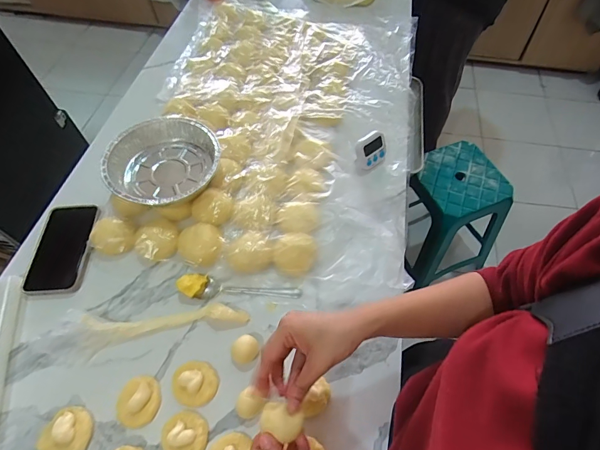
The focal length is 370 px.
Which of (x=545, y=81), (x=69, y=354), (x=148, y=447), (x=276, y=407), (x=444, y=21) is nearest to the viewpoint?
(x=276, y=407)

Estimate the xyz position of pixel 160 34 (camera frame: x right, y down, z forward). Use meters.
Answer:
(-0.868, -1.206, 2.450)

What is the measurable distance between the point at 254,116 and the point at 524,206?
146.9 cm

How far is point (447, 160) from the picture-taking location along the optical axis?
1.20 metres

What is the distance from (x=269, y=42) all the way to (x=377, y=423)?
80.0cm

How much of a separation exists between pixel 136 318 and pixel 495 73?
2.46 meters

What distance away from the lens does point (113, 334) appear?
53.0 cm

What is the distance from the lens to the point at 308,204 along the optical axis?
1.977ft

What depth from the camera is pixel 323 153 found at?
67.1 cm

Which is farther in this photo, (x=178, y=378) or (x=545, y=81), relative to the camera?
(x=545, y=81)

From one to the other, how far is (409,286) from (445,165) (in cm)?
80.0

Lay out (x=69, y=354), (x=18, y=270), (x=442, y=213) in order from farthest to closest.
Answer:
(x=442, y=213) → (x=18, y=270) → (x=69, y=354)

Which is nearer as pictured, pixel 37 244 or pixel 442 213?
pixel 37 244

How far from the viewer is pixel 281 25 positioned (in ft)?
2.99

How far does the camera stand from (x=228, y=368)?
50.8 centimetres

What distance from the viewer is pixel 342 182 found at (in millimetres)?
635

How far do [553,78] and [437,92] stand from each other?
4.298 ft

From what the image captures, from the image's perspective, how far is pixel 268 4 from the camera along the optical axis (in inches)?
39.76

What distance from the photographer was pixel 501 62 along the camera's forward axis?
7.568 feet

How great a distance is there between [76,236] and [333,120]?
477mm

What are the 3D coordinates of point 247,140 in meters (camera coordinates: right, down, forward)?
(-0.092, -0.154, 0.692)

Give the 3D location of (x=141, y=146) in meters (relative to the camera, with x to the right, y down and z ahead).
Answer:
(-0.270, -0.136, 0.672)

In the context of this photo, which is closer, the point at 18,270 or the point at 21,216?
the point at 18,270
